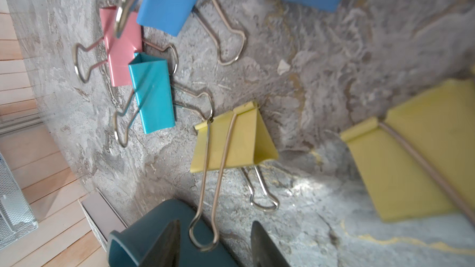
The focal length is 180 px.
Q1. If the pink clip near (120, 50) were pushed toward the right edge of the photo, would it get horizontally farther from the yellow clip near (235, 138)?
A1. no

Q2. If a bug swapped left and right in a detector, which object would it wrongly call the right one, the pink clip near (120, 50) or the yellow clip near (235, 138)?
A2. the pink clip

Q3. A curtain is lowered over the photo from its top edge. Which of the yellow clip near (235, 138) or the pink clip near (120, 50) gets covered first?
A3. the pink clip

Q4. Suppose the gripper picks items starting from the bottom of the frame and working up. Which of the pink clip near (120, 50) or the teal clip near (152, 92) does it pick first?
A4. the teal clip

